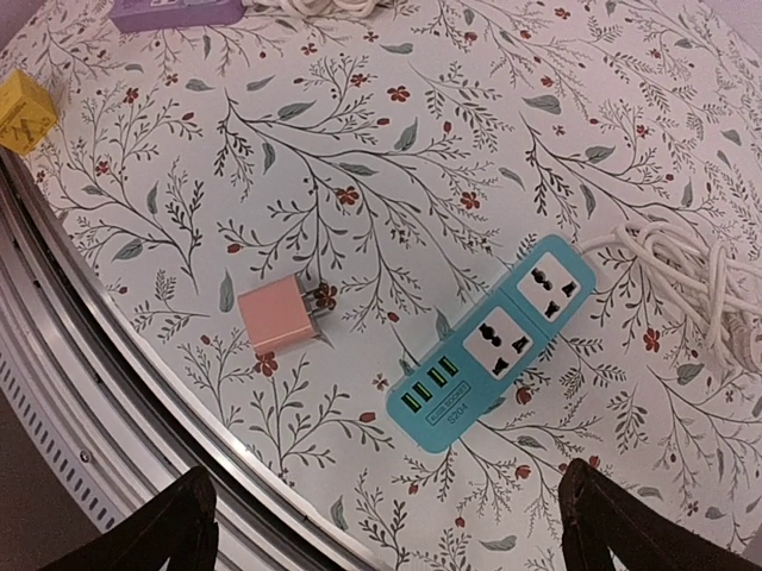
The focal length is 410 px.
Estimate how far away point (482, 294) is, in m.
0.28
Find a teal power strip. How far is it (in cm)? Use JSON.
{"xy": [494, 344], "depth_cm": 24.0}
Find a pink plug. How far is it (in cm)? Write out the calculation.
Position in the image: (280, 320)
Endpoints: (263, 285), (287, 346)
Size in pixels = √((287 − 263)² + (346 − 285)²) = 66 px
Actual size ≈ 4.2 cm
Distance = focal length × actual size / size in pixels = 410 × 4.2 / 66 = 26.1 cm
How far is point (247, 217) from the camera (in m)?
0.29
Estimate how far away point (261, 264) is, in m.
0.28
